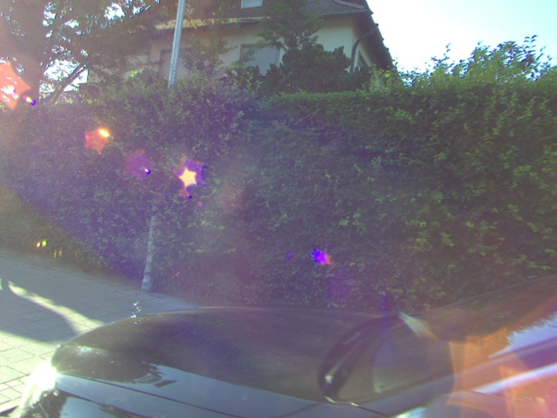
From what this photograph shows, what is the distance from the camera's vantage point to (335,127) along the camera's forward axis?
563 cm

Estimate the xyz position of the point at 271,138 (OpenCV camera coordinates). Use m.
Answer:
(-0.10, -0.89, 6.12)

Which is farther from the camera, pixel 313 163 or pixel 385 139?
pixel 313 163

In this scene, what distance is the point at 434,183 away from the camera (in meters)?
5.08

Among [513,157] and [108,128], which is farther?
[108,128]

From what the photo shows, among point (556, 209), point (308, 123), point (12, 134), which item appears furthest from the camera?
point (12, 134)

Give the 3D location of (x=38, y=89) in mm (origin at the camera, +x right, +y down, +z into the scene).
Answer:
(-5939, -2866, 10957)

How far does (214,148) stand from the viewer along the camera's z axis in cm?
644

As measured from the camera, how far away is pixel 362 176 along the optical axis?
5.47m

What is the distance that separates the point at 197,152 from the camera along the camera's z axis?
21.2 feet

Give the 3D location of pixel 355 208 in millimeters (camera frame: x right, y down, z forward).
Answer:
(887, -6, 5485)

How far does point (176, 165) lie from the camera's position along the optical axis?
21.6 feet

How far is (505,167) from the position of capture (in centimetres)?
475

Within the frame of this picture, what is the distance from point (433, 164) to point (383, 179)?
1.80 ft

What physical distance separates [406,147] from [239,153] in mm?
2275

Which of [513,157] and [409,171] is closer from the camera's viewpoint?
[513,157]

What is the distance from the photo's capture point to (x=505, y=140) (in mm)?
4783

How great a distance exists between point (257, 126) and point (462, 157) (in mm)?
2663

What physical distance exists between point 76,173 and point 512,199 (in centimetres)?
644

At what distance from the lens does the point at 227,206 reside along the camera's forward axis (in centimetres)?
633

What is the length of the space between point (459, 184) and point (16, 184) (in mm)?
7562

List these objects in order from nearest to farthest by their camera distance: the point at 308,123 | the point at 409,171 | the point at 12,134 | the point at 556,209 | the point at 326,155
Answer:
the point at 556,209, the point at 409,171, the point at 326,155, the point at 308,123, the point at 12,134

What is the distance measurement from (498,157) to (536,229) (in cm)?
77
